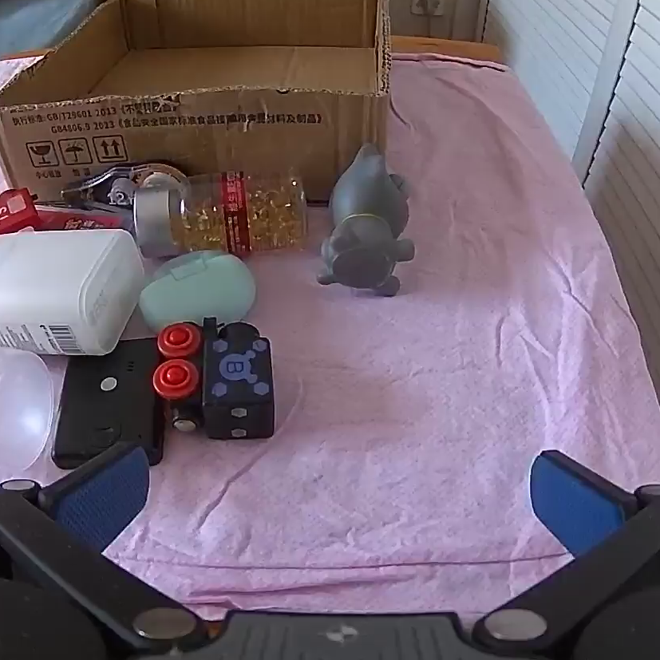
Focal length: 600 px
- From this photo, how wide is the bottle at (243, 214)?
- 4.1 centimetres
- What is the real-world size of the bottle at (243, 214) at its longest?
- 9.2 centimetres
- Compute the norm of the vector from the cardboard box at (208, 117) to the bottle at (243, 214).
- 6.3 centimetres
